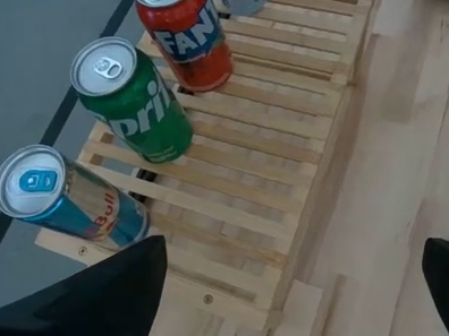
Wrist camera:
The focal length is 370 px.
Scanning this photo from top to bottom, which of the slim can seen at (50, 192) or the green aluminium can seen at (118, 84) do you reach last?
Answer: the slim can
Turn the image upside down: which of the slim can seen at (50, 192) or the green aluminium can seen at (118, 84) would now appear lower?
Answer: the green aluminium can
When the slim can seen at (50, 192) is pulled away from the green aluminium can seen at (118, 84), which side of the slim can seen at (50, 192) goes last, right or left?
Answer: right
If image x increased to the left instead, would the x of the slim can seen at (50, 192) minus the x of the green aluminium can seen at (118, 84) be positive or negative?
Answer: positive
